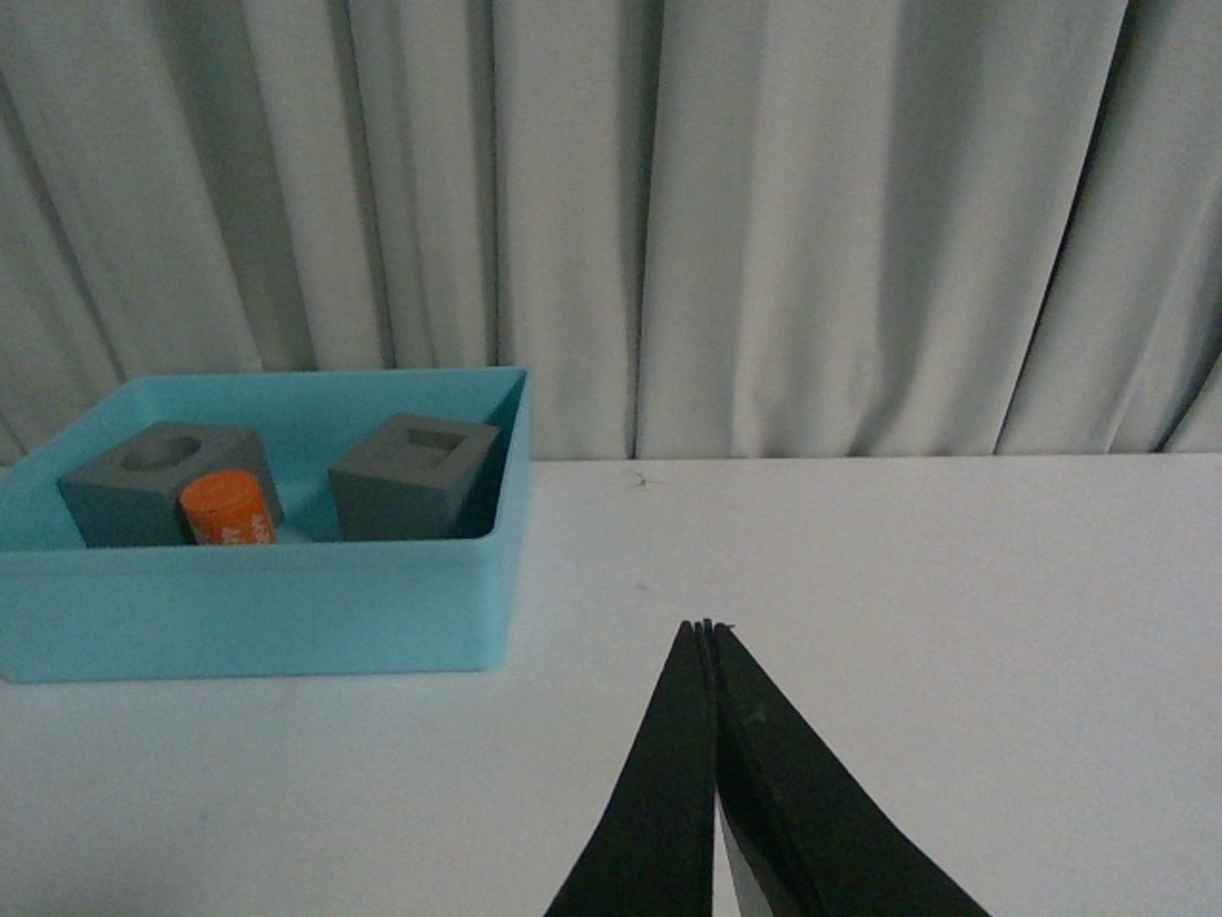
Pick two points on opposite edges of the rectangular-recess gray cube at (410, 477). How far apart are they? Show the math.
True span ≈ 9.8 cm
Edges: (329, 477), (476, 477)
Span in the image = 476 - 329 = 147 px
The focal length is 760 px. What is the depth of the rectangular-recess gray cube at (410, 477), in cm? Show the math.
Distance = focal length × true span / span in the image = 760 × 9.8 / 147 = 50.7 cm
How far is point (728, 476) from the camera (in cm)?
66.1
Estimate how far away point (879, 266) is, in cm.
60.5
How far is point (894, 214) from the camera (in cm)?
58.2
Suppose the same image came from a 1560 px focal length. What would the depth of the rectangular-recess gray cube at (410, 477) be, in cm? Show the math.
Distance = focal length × true span / span in the image = 1560 × 9.8 / 147 = 104.0 cm
